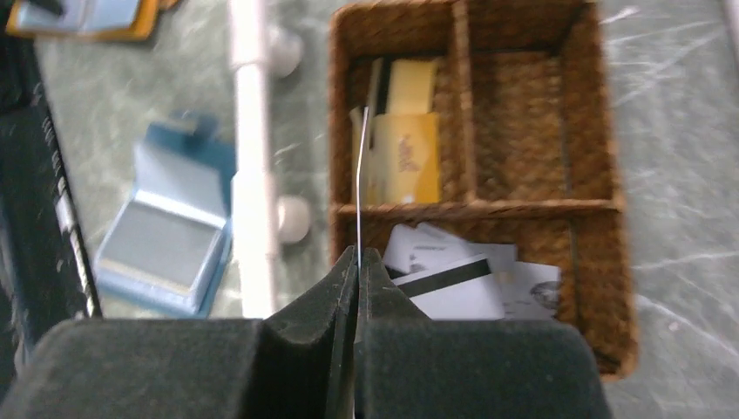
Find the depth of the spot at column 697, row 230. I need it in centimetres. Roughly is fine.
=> Roughly 31 centimetres.
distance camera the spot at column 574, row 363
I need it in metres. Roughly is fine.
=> I'd estimate 0.03 metres.
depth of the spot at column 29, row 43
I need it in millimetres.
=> Its depth is about 379 millimetres.
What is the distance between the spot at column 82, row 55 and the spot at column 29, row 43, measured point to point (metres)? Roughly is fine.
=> Estimated: 0.06 metres.
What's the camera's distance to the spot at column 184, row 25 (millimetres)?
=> Roughly 370 millimetres.
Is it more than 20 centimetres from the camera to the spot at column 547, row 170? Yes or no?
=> yes
